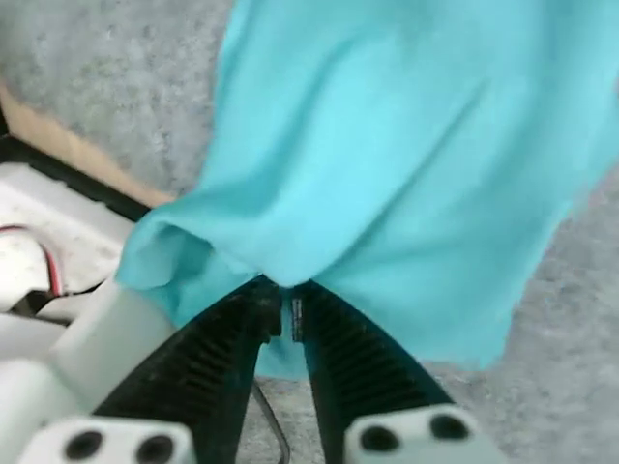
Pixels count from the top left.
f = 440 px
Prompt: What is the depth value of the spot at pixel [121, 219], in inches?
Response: 6.1

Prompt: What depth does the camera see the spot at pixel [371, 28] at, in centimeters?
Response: 11.4

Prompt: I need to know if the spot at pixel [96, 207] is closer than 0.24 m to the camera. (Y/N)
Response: Y

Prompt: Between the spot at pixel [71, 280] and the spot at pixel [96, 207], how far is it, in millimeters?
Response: 28

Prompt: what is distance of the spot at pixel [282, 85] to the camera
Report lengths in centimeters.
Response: 12.0

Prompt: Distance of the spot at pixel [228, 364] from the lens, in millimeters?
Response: 96

